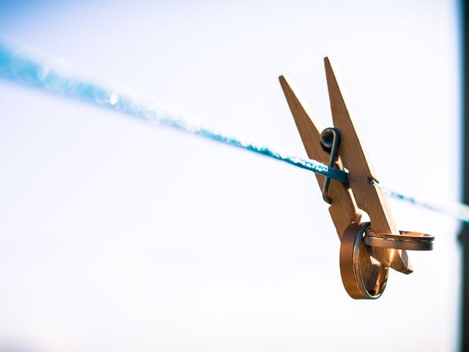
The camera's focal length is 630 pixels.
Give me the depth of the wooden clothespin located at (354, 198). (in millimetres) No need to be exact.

188 mm

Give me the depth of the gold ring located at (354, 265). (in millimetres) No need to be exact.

174 mm

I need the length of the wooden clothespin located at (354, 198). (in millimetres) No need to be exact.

69 mm

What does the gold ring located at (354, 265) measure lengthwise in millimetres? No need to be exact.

21 mm

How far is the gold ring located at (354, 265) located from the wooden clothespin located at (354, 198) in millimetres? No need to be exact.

23 mm

